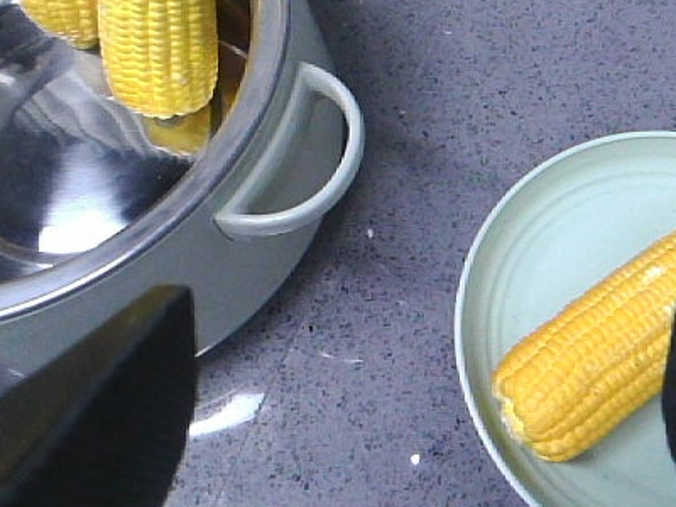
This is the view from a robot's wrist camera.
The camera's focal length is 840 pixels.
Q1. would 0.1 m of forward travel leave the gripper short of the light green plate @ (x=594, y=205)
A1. Yes

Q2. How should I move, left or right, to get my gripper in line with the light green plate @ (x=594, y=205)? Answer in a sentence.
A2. From the hand's current position, the light green plate @ (x=594, y=205) is to the right.

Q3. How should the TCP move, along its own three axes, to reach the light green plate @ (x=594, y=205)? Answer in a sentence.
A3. Using the gripper's own axes, the move from the fingertips to the light green plate @ (x=594, y=205) is 0.079 m right, 0.108 m down and 0.273 m forward.

